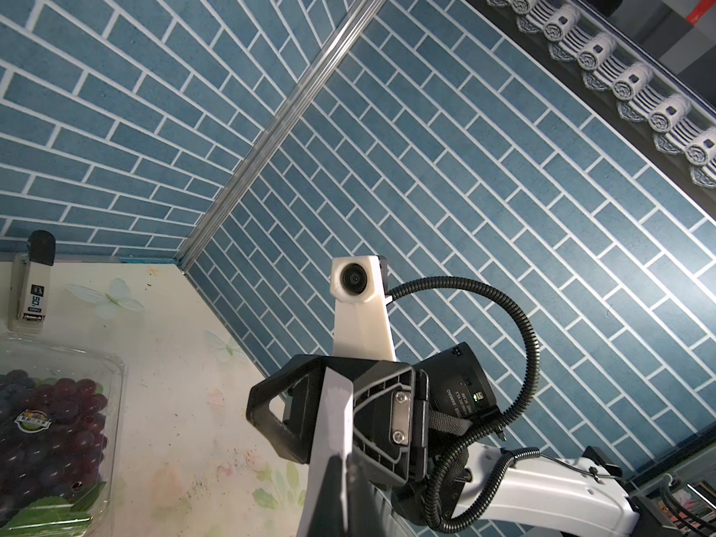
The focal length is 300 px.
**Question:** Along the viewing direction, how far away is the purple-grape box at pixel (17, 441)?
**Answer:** About 24.9 cm

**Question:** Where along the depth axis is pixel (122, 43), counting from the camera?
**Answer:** About 40.9 cm

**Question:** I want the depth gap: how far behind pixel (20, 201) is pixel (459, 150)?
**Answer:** About 22.9 cm

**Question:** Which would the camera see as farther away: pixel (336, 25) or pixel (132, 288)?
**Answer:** Pixel (336, 25)

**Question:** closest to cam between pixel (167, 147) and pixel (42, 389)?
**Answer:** Pixel (42, 389)

